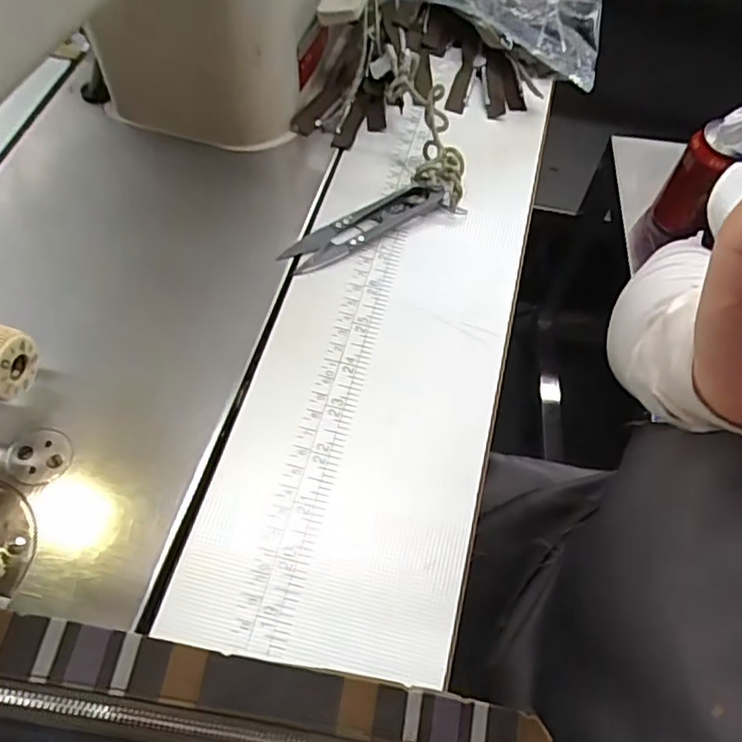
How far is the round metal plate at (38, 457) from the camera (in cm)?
28.9
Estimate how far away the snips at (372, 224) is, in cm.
36.4
